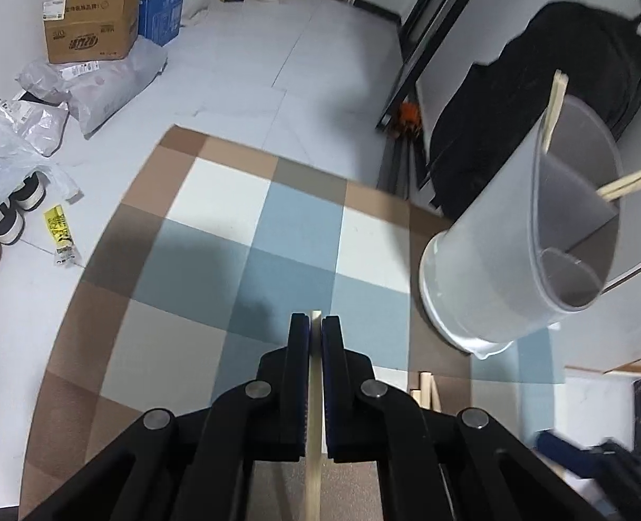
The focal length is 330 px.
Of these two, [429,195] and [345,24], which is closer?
[429,195]

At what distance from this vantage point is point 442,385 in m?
0.222

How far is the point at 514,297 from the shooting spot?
0.170 metres

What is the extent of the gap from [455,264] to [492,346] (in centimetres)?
7.8

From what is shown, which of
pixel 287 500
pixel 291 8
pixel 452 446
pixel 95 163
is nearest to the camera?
pixel 452 446

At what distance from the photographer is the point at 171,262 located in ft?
0.640

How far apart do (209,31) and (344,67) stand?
599mm

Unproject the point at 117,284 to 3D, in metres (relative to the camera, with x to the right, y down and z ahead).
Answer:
(-0.126, 0.016, 0.175)

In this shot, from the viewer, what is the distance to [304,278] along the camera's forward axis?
0.226 metres

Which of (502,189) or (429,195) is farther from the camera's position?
(429,195)

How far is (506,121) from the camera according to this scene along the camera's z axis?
0.374 m

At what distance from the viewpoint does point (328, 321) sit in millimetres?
115

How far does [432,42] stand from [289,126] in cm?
49.7

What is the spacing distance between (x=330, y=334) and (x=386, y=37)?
2.046 m

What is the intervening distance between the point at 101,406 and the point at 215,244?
13.1cm

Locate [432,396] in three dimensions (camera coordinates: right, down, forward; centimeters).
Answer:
(8.2, 10.0, 21.4)

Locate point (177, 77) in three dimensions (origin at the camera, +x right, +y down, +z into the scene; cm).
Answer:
(-46.5, -59.2, 86.1)

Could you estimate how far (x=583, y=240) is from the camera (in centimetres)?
19.1

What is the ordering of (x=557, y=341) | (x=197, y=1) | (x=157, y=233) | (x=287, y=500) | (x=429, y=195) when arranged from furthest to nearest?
(x=197, y=1), (x=429, y=195), (x=557, y=341), (x=157, y=233), (x=287, y=500)

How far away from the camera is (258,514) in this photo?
14.2 cm

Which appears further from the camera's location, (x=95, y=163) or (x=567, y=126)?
(x=95, y=163)

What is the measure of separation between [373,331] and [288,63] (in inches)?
47.03

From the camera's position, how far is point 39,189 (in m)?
0.523
